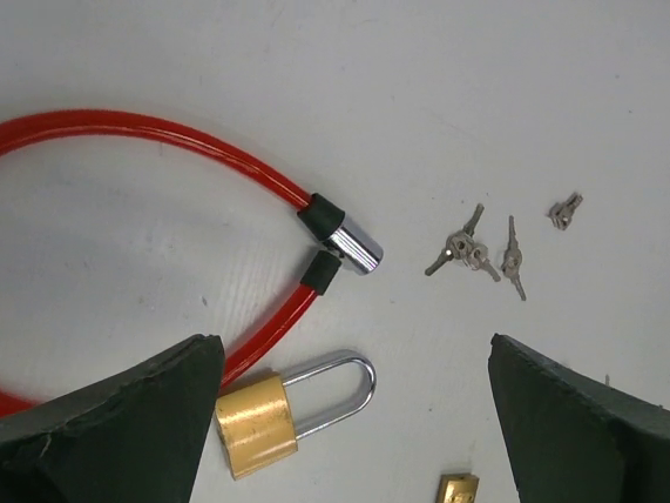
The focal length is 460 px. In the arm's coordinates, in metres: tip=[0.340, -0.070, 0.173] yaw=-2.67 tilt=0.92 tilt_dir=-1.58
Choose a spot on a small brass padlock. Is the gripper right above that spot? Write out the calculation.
Small brass padlock: pixel (259, 431)
Where the gripper would land: (226, 294)
Gap right in the image ≈ 0.014 m
Gap up in the image ≈ -0.085 m
Image right, in the arm's axes = (cos(yaw), sin(yaw)) = (cos(-2.67), sin(-2.67)) = (-0.891, -0.454)
Image up, in the arm's axes = (-sin(yaw), cos(yaw)) = (0.454, -0.891)
Move = gap right × image right + gap up × image up = 0.014 × (-0.891, -0.454) + (-0.085) × (0.454, -0.891) = (-0.051, 0.069) m
Goal = tip + move = (0.340, -0.070) + (-0.051, 0.069) = (0.289, -0.001) m
Length of the move = √((-0.051)² + 0.069²) = 0.086 m
Lined up (within 0.02 m)? 0.086 ≥ 0.02, so no
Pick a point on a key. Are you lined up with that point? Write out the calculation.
Key: pixel (512, 257)
Where the gripper would land: (226, 294)
Gap right in the image ≈ 0.240 m
Gap up in the image ≈ 0.019 m
Image right, in the arm's axes = (cos(yaw), sin(yaw)) = (cos(-2.67), sin(-2.67)) = (-0.891, -0.454)
Image up, in the arm's axes = (-sin(yaw), cos(yaw)) = (0.454, -0.891)
Move = gap right × image right + gap up × image up = 0.240 × (-0.891, -0.454) + 0.019 × (0.454, -0.891) = (-0.205, -0.126) m
Goal = tip + move = (0.340, -0.070) + (-0.205, -0.126) = (0.135, -0.196) m
Length of the move = √((-0.205)² + (-0.126)²) = 0.241 m
Lined up (within 0.02 m)? 0.241 ≥ 0.02, so no
